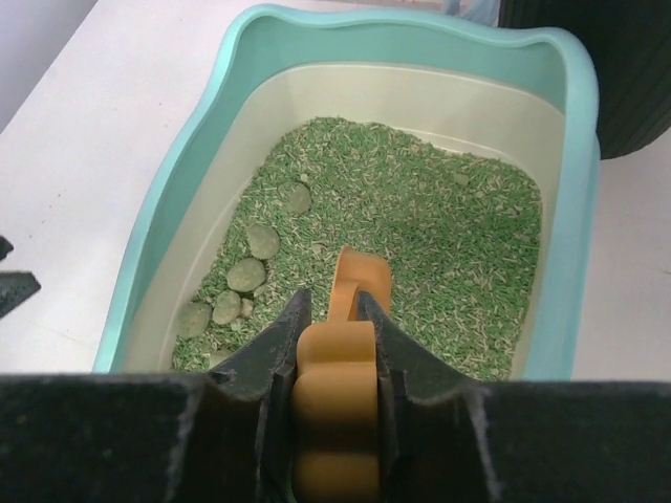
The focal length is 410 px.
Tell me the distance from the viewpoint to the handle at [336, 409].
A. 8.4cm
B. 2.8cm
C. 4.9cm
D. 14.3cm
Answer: A. 8.4cm
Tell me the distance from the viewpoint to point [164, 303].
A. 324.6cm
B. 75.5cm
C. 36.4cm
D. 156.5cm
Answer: C. 36.4cm
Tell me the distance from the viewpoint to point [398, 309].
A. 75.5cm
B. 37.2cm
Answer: B. 37.2cm
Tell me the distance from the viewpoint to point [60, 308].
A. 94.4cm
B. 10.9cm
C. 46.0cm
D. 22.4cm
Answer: C. 46.0cm
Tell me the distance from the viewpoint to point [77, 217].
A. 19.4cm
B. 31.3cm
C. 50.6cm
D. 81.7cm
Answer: C. 50.6cm
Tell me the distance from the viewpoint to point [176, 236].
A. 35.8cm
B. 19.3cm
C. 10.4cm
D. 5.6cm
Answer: A. 35.8cm
